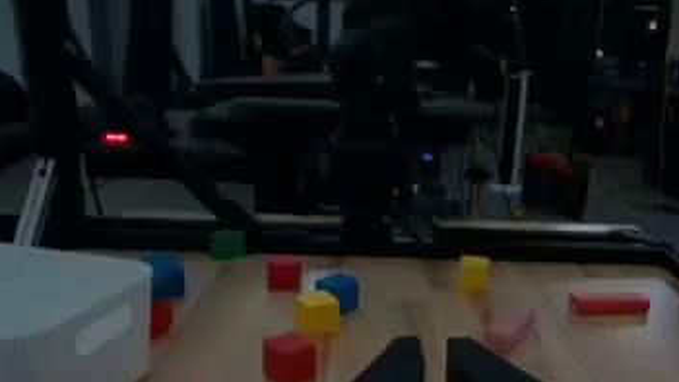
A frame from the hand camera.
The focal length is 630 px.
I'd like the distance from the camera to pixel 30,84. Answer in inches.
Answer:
From where the picture was taken, pixel 30,84 is about 28.7 in away.
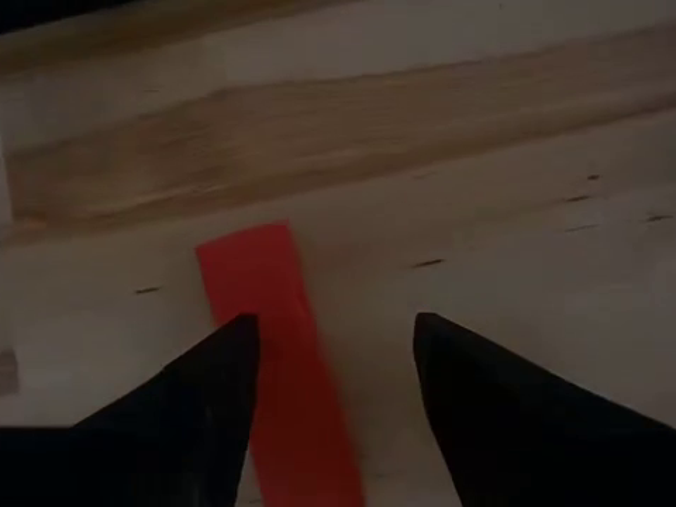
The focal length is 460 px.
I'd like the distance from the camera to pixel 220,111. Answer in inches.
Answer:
From where the picture was taken, pixel 220,111 is about 5.2 in away.
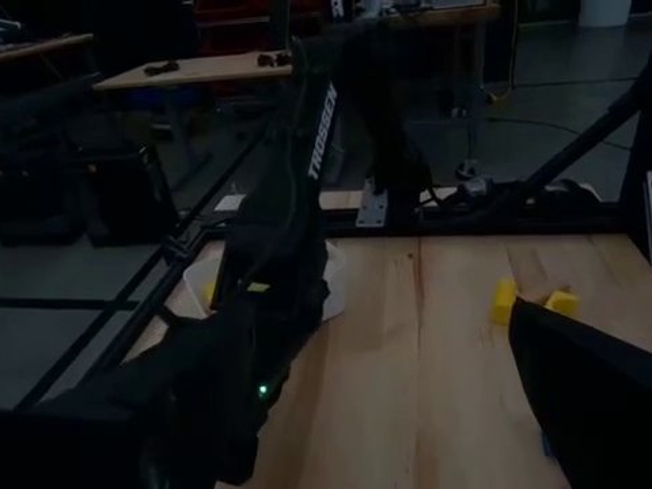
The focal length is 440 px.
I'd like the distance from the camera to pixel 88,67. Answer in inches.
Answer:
From where the picture was taken, pixel 88,67 is about 146.3 in away.
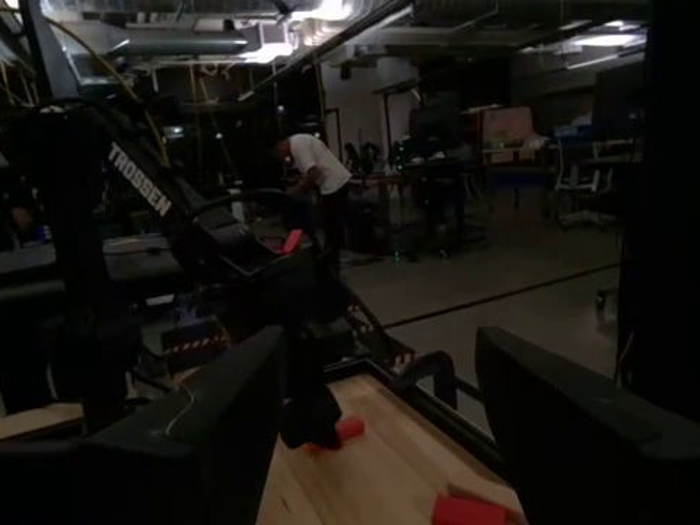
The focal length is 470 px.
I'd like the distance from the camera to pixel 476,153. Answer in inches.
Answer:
From where the picture was taken, pixel 476,153 is about 199.1 in away.
